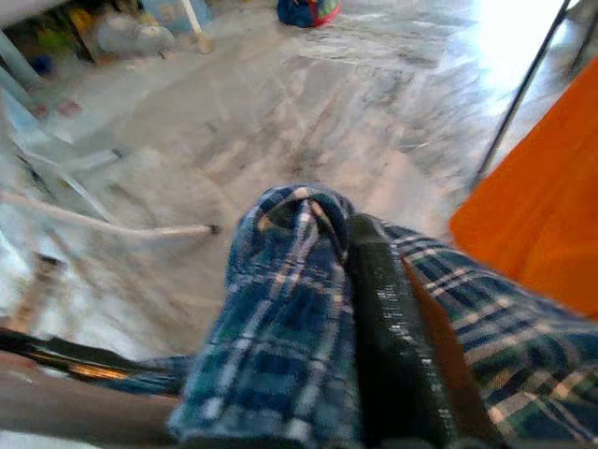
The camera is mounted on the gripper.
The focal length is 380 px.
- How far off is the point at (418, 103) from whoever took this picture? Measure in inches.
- 52.8 inches.
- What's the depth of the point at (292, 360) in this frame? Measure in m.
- 0.060 meters.
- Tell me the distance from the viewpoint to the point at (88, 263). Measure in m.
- 1.075 meters.
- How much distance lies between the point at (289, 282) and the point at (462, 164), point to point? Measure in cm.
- 120.5 centimeters.
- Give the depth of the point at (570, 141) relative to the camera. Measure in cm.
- 48.2 centimeters.
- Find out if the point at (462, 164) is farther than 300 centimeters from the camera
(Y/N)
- N.
